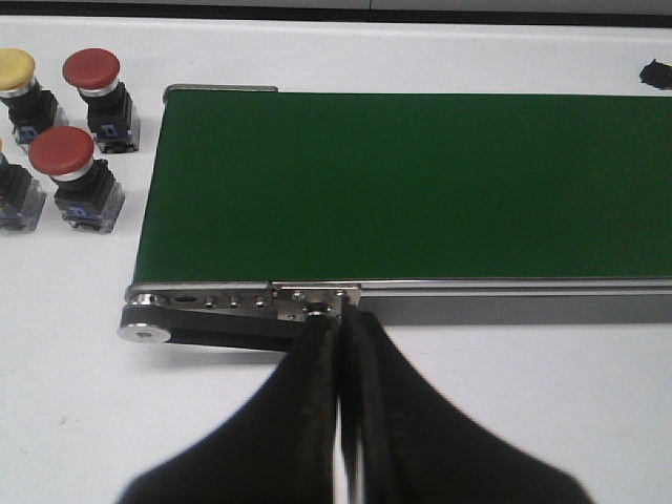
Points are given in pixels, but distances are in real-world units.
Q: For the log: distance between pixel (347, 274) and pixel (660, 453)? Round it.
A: 9 in.
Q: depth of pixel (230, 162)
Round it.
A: 13 in.
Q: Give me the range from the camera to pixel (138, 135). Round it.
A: 17 in.
